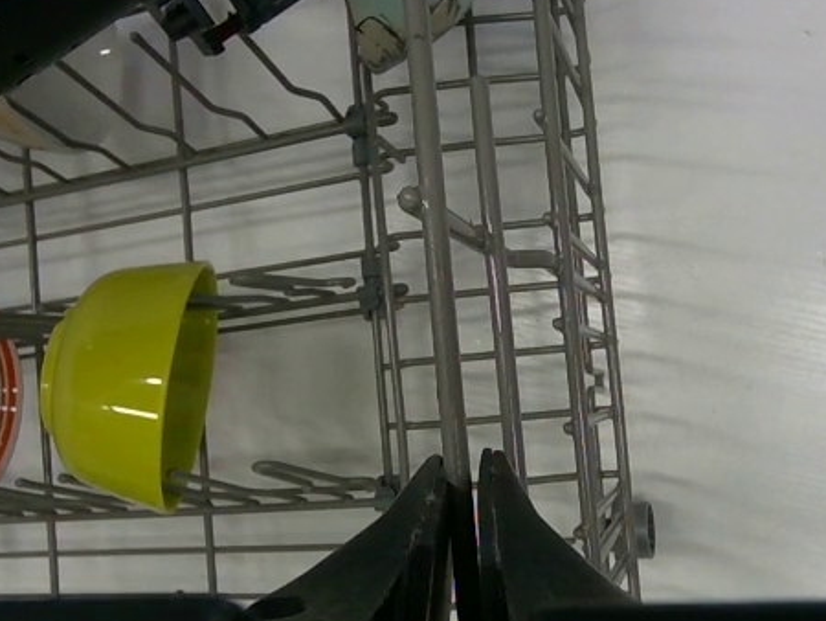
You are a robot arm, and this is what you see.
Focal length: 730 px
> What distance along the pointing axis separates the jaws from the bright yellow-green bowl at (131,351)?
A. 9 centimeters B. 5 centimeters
A
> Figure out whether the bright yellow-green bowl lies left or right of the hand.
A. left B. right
A
